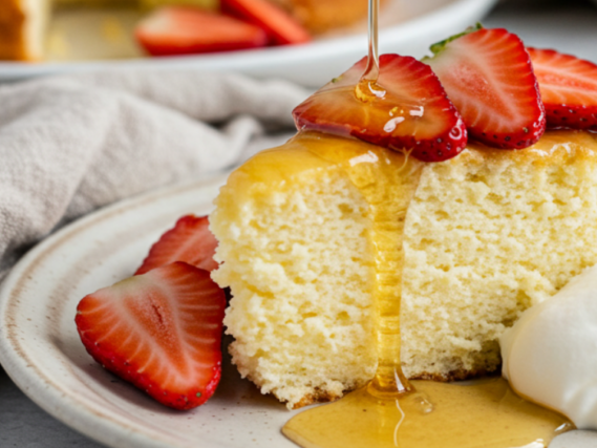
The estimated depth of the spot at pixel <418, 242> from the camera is 443 millimetres.
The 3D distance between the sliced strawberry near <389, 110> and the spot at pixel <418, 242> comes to 30 millimetres.
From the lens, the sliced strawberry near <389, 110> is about 434 millimetres away.
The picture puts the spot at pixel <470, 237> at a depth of 444 millimetres.
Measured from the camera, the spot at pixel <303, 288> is 435 millimetres away.
